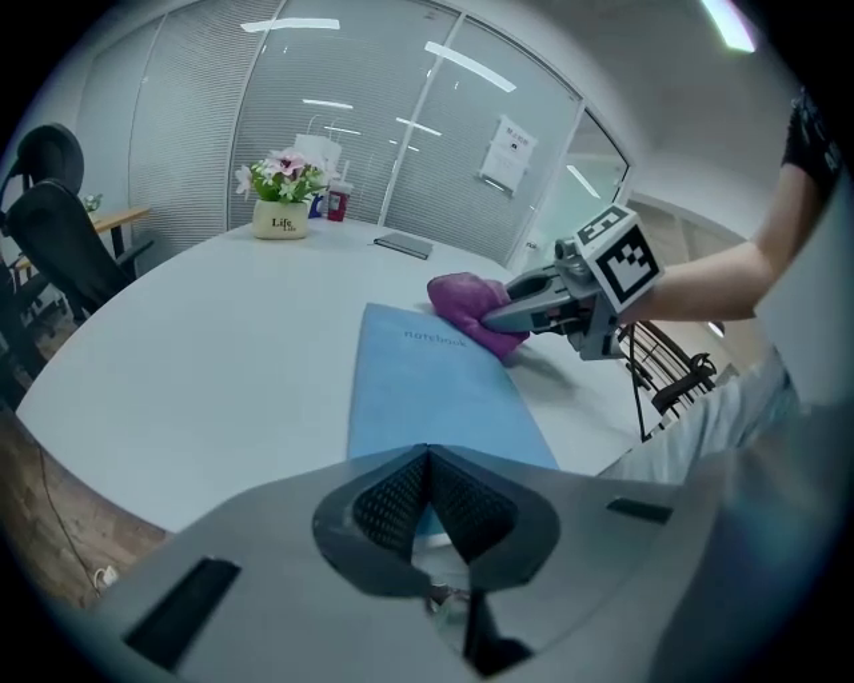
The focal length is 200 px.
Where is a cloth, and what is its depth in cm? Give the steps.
Location: (467, 296)
Edges: (462, 331), (498, 281)
Span in the image = sqrt((498 - 462)**2 + (331 - 281)**2) = 62 px
Real span ~ 7.6 cm
Distance = focal length * real span / span in the image = 200 * 7.6 / 62 = 24.5 cm
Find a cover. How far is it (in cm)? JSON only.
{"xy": [427, 387], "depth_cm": 15.8}
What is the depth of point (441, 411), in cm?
14.3
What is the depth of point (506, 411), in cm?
16.5
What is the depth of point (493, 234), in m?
1.463
